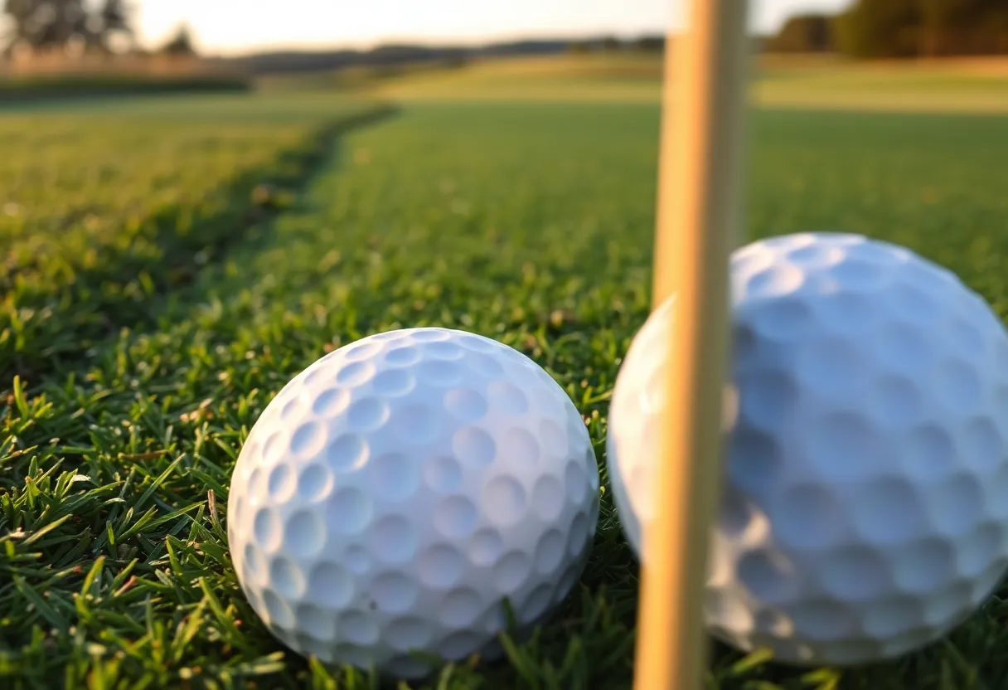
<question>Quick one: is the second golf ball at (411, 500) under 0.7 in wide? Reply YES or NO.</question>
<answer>NO</answer>
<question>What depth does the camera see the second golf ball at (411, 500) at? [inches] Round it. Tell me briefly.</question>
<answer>Roughly 6 in from the viewpoint.</answer>
